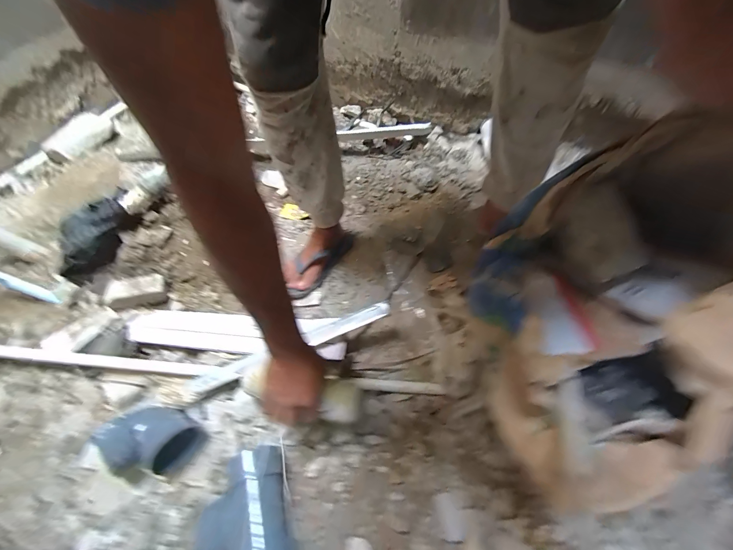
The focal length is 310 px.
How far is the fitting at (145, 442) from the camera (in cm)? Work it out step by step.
Edge pixels: (84, 447), (208, 440)
Real span ≈ 23.6 cm
Span in the image = √((208 − 84)² + (447 − 440)²) = 124 px
Distance = focal length × real span / span in the image = 310 × 23.6 / 124 = 59.0 cm
